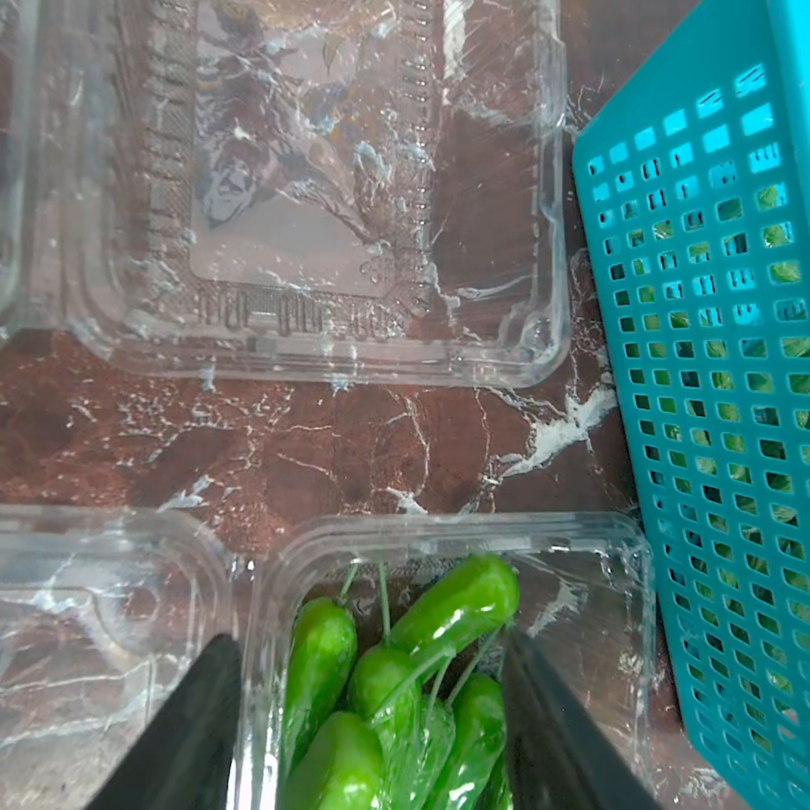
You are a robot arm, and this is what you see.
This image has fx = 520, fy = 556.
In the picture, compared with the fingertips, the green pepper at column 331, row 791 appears lower.
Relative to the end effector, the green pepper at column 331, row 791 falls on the left.
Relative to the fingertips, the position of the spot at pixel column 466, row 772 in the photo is lower.
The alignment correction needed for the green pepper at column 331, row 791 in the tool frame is 0.4 in left and 3.1 in down.
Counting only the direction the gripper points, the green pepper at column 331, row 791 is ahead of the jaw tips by 0.6 in.
